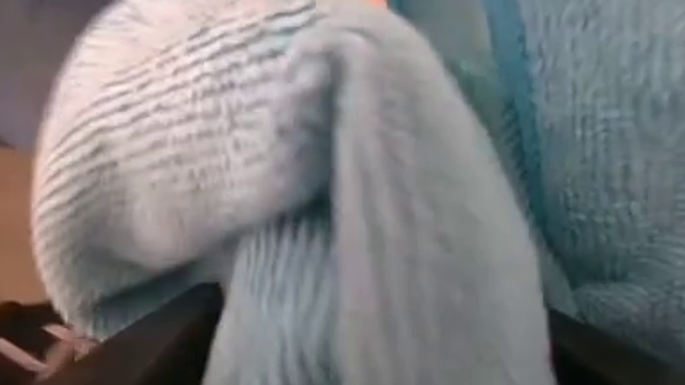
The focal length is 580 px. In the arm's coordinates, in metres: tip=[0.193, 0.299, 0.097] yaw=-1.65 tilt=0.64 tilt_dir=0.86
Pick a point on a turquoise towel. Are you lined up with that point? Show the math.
Turquoise towel: at (320, 240)
Where the gripper would land if lowered straight down: (362, 305)
Offset right in the image ~ 0.009 m (measured parallel to the ground, though from here the point appears left of the landing spot)
Offset up in the image ~ 0.014 m
Image right, in the arm's axes = (cos(yaw), sin(yaw)) = (cos(-1.65), sin(-1.65)) = (-0.079, -0.997)
Image up, in the arm's axes = (-sin(yaw), cos(yaw)) = (0.997, -0.079)
Move = offset right * image right + offset up * image up = 0.009 * (-0.079, -0.997) + 0.014 * (0.997, -0.079) = (0.013, -0.010) m
Goal = tip + move = (0.193, 0.299) + (0.013, -0.010) = (0.206, 0.289) m
Distance to move = sqrt(0.013**2 + (-0.010)**2) = 0.016 m
Lined up (within 0.02 m)? 0.016 < 0.02, so yes
